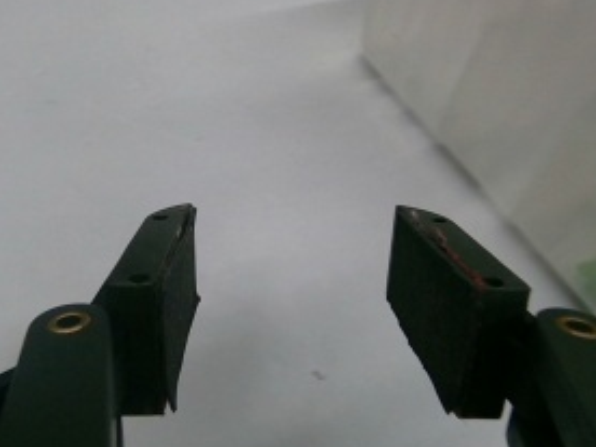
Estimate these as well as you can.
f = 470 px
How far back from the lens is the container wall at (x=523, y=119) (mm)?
Approximately 176 mm.
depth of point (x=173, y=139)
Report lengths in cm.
The camera is 21.7 cm from point (x=173, y=139).
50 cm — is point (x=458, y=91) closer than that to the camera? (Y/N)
Y
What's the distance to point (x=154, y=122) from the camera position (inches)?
Roughly 8.8 in from the viewpoint.
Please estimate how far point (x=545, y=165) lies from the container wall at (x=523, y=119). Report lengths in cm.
My estimate is 1.8 cm.
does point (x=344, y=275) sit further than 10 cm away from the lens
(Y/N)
Y
